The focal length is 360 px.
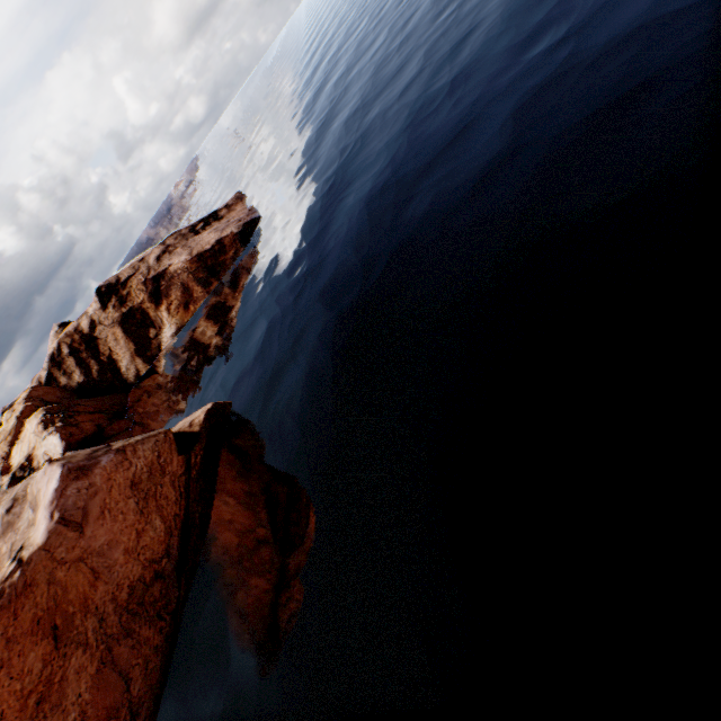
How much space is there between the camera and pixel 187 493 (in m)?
18.8

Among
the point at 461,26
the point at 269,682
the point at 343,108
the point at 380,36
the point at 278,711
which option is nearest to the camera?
the point at 278,711

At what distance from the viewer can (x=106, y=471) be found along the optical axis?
52.2 feet

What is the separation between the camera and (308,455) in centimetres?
1675

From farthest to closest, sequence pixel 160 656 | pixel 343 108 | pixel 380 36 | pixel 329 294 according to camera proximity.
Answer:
pixel 380 36 > pixel 343 108 > pixel 329 294 > pixel 160 656

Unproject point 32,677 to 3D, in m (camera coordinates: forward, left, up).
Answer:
(12.86, 11.71, -11.31)

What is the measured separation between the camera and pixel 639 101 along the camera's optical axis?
1327 centimetres

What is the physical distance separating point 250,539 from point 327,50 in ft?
301

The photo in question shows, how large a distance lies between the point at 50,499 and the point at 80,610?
4.58m

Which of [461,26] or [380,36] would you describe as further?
[380,36]

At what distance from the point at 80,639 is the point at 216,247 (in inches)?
1517

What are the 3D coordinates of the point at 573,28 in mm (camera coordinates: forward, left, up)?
(18234, -10798, 16781)

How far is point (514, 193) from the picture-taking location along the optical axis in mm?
15555

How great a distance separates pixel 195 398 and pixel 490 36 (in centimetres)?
3453

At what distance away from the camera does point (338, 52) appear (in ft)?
208

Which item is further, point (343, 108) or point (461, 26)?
point (343, 108)

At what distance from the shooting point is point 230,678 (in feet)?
44.9

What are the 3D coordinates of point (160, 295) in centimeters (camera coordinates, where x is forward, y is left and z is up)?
(4506, 2500, 810)

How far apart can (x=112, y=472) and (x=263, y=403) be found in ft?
27.0

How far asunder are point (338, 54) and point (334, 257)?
58.9 m

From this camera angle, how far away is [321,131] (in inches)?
1751

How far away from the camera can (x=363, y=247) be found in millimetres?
22688
